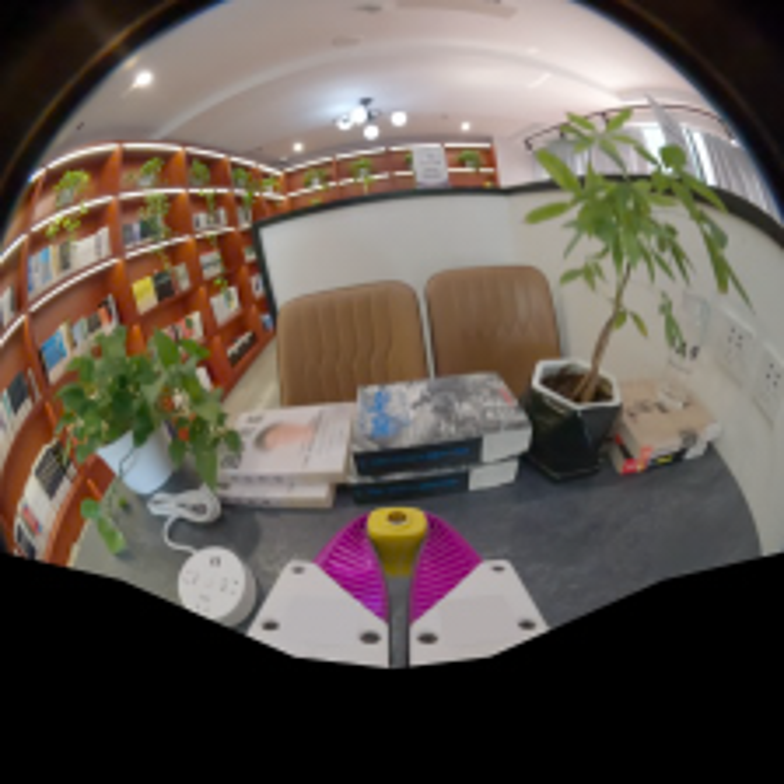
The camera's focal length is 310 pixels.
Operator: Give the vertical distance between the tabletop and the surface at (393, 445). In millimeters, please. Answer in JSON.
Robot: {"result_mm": 85}
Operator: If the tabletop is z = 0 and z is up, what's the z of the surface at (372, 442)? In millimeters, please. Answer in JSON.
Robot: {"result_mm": 85}
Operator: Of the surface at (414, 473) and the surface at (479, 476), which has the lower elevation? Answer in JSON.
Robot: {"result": "surface at (479, 476)"}
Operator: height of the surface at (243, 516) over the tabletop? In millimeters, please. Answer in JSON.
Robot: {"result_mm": 0}
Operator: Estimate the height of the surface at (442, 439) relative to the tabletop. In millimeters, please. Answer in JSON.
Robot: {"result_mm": 84}
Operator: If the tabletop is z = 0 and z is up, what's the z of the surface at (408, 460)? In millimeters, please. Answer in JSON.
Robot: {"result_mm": 63}
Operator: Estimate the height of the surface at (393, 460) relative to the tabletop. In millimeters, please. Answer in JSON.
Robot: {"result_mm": 66}
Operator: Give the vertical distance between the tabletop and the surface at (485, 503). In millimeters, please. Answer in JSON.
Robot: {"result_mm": 0}
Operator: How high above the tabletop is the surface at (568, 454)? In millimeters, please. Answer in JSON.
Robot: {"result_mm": 46}
